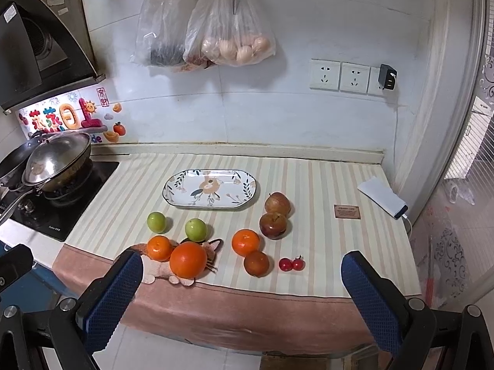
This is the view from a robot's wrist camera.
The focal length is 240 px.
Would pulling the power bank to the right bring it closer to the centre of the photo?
No
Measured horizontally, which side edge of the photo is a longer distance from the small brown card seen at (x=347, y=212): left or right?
Left
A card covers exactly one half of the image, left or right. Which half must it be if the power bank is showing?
Left
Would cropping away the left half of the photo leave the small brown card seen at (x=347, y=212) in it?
Yes
